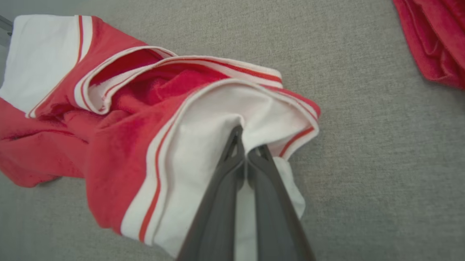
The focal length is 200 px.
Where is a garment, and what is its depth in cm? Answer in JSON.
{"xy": [117, 114], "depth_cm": 13.9}
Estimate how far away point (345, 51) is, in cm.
14.6
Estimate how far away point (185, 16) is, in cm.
21.5
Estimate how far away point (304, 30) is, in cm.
16.3
